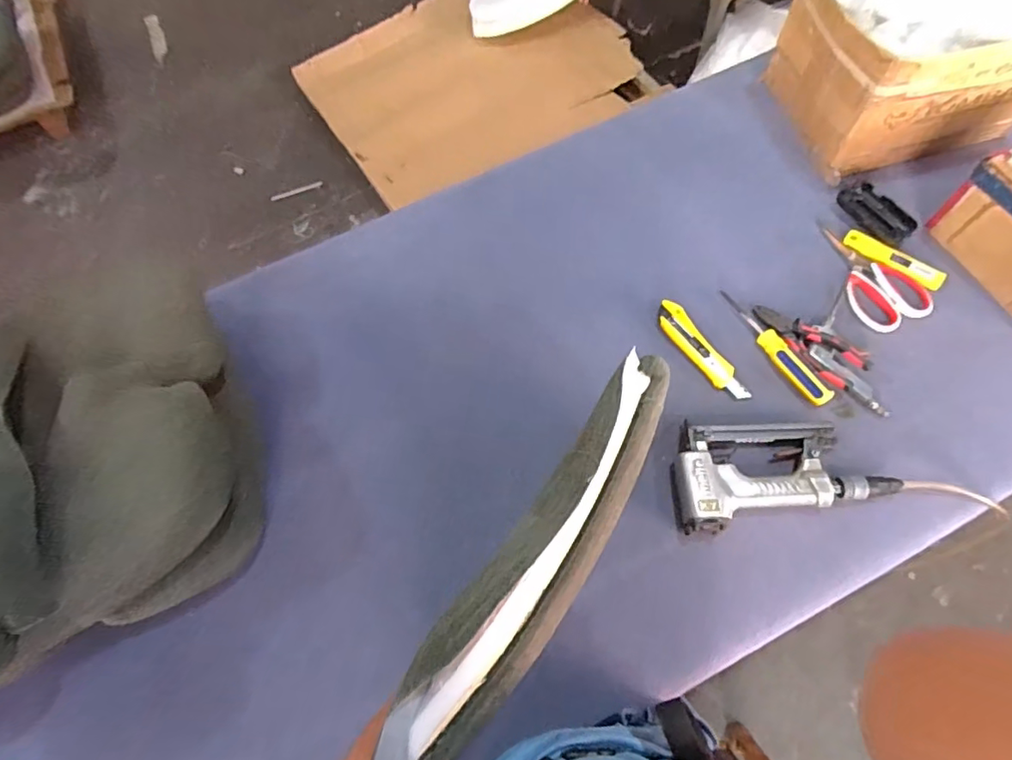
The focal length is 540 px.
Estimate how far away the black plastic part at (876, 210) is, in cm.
79.7
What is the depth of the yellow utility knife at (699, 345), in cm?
72.9
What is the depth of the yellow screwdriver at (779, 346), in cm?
72.3
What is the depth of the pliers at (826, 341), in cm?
71.4
